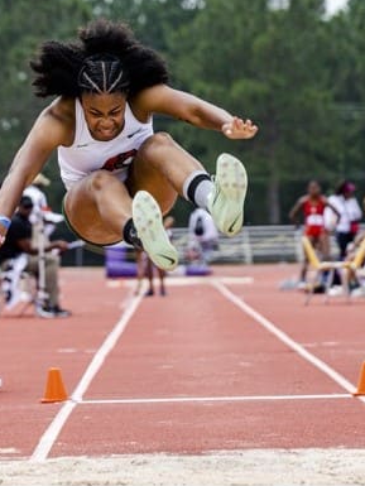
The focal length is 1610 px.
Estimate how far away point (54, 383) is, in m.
9.148
